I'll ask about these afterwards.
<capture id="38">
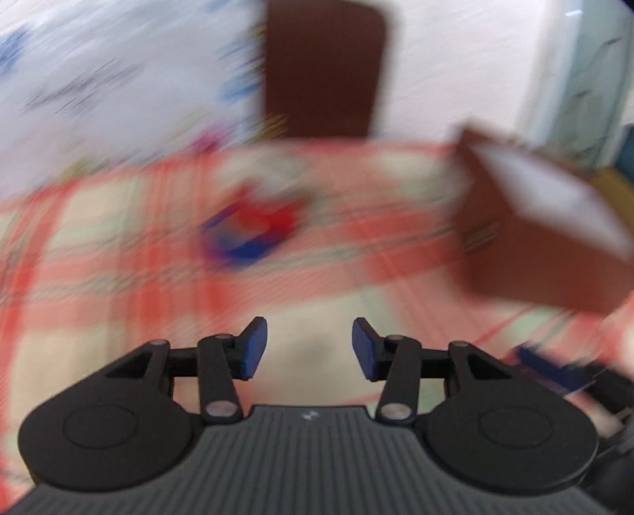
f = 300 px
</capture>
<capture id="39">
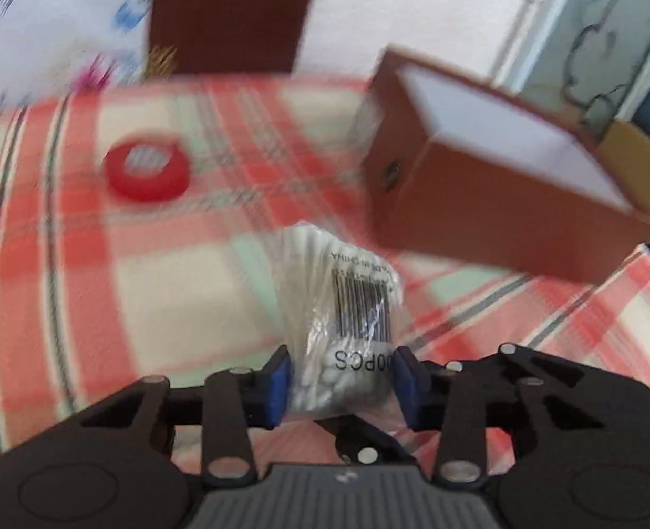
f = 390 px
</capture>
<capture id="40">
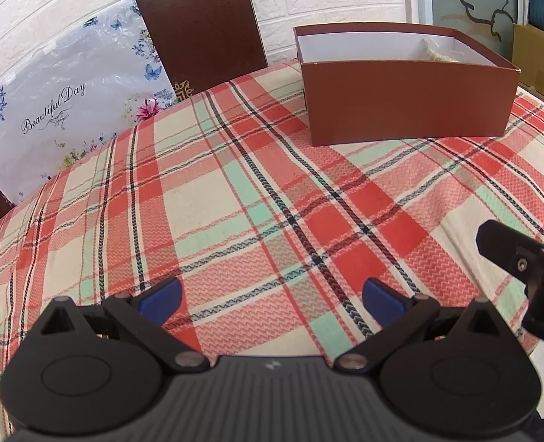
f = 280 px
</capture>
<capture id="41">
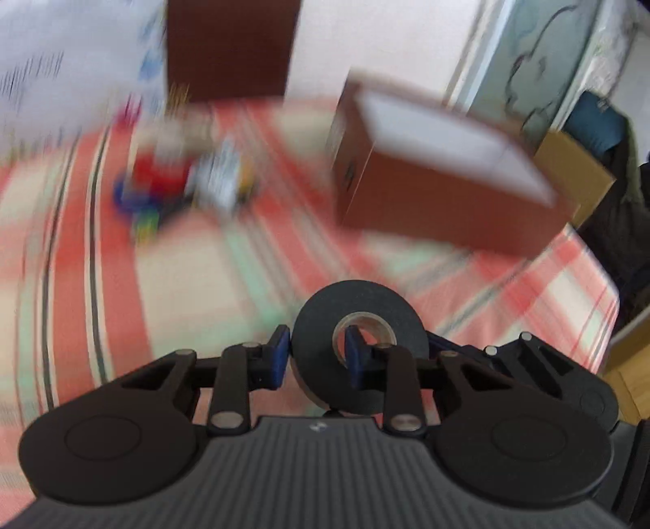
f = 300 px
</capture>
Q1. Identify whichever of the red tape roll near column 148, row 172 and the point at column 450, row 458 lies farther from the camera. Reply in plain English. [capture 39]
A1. Of the two, the red tape roll near column 148, row 172 and the point at column 450, row 458, the farther is the red tape roll near column 148, row 172.

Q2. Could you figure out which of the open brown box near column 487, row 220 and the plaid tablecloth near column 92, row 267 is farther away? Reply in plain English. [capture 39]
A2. From the camera's viewpoint, the farther of the open brown box near column 487, row 220 and the plaid tablecloth near column 92, row 267 is the open brown box.

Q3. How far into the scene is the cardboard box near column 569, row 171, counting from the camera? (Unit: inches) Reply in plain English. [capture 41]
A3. From where the picture was taken, the cardboard box near column 569, row 171 is about 34.5 inches away.

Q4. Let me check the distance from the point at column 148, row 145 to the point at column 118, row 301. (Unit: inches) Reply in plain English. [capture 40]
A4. A straight line from the point at column 148, row 145 to the point at column 118, row 301 would be 14.5 inches long.

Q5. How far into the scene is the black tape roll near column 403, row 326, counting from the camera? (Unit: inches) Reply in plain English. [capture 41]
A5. The range from the camera to the black tape roll near column 403, row 326 is 5.9 inches.

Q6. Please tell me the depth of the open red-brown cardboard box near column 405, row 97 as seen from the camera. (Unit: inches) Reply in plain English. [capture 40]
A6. Relative to the camera, the open red-brown cardboard box near column 405, row 97 sits at a depth of 9.6 inches.

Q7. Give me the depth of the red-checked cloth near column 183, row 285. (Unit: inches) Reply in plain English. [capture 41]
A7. The range from the camera to the red-checked cloth near column 183, row 285 is 8.5 inches.

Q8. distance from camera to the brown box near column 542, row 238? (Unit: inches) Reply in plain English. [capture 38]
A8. The camera depth at the brown box near column 542, row 238 is 6.7 inches.

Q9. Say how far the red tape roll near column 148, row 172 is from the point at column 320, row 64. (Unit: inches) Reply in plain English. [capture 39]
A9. The distance of the red tape roll near column 148, row 172 from the point at column 320, row 64 is about 14.2 inches.

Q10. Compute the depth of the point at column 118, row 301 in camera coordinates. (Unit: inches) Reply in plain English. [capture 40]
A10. The depth of the point at column 118, row 301 is 3.3 inches.

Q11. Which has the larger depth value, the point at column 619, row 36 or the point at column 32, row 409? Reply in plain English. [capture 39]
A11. Of the two, the point at column 619, row 36 and the point at column 32, row 409, the farther is the point at column 619, row 36.

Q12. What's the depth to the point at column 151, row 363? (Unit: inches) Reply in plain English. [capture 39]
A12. The point at column 151, row 363 is at a depth of 7.2 inches.

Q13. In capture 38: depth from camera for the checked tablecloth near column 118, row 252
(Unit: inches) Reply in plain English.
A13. The checked tablecloth near column 118, row 252 sits 8.5 inches from the camera.

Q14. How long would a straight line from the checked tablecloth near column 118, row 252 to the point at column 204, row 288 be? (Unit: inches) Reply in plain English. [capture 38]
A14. The direct distance between the checked tablecloth near column 118, row 252 and the point at column 204, row 288 works out to 3.6 inches.

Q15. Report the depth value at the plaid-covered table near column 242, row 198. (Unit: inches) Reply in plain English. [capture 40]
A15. The distance between the lens and the plaid-covered table near column 242, row 198 is 10.9 inches.

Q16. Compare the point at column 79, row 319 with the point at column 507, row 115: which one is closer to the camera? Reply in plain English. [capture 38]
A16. Between the point at column 79, row 319 and the point at column 507, row 115, the lens is nearest to the point at column 79, row 319.

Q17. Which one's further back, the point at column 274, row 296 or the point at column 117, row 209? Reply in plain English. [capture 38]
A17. Between the point at column 274, row 296 and the point at column 117, row 209, the more distant from the lens is the point at column 117, row 209.

